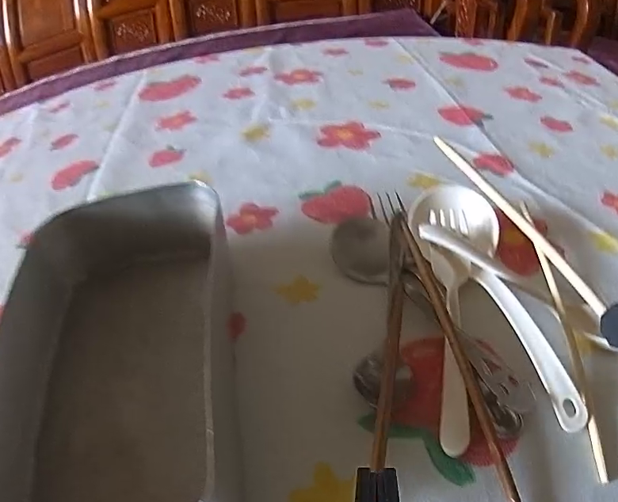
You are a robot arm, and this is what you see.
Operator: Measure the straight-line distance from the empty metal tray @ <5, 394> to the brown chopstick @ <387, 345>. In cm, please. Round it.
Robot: 20 cm
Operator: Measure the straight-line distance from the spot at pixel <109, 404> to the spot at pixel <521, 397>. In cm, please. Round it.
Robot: 21 cm
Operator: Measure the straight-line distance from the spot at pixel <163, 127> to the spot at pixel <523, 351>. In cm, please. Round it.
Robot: 41 cm
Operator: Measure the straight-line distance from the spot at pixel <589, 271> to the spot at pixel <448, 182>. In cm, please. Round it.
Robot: 13 cm
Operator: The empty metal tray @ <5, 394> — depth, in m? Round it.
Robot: 0.21 m
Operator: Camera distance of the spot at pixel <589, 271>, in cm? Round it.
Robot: 29 cm
